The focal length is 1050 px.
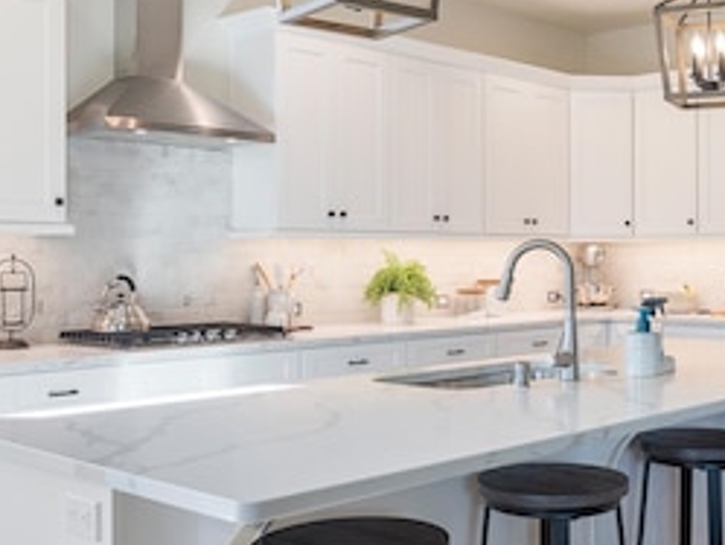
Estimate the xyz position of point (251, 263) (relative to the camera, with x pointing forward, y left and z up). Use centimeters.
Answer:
(525, 50, 4)

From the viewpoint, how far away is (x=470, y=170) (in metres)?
5.70

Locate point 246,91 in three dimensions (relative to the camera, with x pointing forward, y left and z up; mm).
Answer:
(5068, 516, 841)

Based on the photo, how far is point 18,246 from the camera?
4526mm

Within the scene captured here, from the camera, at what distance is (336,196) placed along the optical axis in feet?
16.8

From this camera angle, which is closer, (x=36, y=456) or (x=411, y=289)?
(x=36, y=456)

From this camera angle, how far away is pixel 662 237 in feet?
19.7

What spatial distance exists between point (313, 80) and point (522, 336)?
174 centimetres

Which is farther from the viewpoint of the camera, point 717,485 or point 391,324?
point 391,324

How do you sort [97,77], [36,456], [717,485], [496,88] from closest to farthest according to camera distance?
[36,456], [717,485], [97,77], [496,88]

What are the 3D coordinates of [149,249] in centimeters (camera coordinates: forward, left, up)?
(488, 90, 10)

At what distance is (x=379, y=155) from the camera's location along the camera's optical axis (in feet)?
17.4

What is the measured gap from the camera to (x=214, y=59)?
16.8 feet

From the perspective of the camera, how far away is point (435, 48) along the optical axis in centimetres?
548

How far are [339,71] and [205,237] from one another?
3.30ft

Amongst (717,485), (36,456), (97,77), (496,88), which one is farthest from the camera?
(496,88)

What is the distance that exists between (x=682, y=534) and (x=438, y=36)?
3.73 m

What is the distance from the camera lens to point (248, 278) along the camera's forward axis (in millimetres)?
5230

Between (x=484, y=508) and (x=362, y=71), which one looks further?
(x=362, y=71)

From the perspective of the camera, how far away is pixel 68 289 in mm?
4637

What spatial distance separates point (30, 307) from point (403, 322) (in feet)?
5.94

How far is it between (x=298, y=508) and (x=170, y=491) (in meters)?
0.22

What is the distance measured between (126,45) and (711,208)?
3199 mm
